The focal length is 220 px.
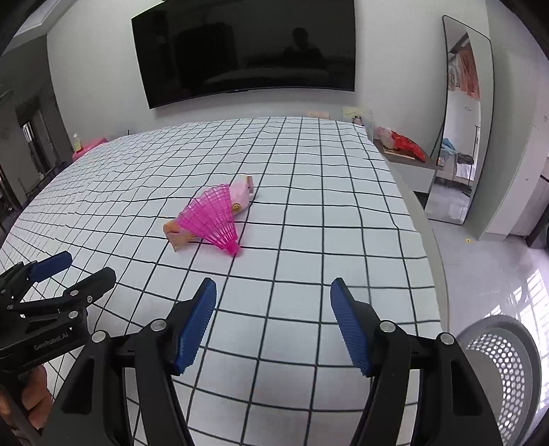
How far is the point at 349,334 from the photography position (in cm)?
8.3

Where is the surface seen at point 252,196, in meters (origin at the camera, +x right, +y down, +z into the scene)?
(-0.032, -0.037, 0.306)

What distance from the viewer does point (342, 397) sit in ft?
0.397

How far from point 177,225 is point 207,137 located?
0.371 meters

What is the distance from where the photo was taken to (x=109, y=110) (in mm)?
1326

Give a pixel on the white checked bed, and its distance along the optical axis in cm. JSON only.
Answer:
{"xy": [307, 239], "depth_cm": 24.2}

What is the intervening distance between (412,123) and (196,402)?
5.259 feet

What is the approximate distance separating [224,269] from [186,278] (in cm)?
4.4

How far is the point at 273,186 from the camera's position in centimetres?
32.1

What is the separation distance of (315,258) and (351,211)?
9.0 cm

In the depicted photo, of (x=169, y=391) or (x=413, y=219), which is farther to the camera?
(x=413, y=219)

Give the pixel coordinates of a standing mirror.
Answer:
[463,119]

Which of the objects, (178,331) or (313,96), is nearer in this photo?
(178,331)

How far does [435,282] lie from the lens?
18.4 cm

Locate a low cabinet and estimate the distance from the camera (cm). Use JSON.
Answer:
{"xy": [406, 164], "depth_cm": 108.7}

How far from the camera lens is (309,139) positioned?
0.450m

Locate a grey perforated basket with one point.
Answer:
[502,359]

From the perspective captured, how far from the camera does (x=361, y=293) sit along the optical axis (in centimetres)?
18.8

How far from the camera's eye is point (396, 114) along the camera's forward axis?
1.108 meters

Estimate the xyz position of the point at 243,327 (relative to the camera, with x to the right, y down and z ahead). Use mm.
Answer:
(-27, 91, 173)

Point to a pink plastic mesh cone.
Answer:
(212,218)

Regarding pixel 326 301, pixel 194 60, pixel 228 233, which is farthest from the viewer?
pixel 194 60
